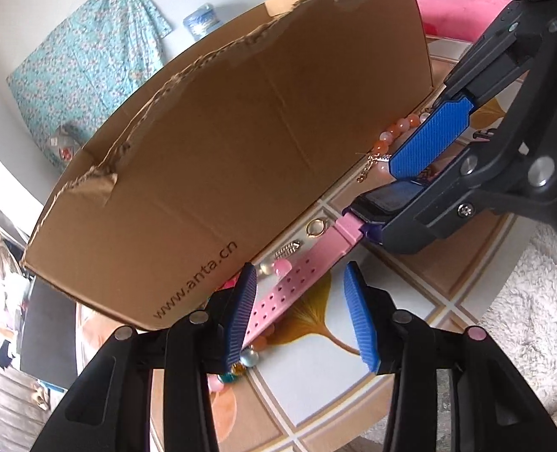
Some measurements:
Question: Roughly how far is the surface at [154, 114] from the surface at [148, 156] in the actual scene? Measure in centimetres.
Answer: 1.8 cm

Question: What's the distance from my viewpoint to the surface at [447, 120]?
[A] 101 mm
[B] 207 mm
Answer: [A] 101 mm

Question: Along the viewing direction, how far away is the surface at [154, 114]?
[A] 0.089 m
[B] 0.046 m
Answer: [A] 0.089 m

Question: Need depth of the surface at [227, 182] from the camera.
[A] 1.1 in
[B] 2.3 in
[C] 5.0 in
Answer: [C] 5.0 in

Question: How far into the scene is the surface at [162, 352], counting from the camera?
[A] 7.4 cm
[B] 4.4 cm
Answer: [A] 7.4 cm

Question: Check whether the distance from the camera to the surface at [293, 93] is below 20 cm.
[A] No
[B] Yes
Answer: [B] Yes

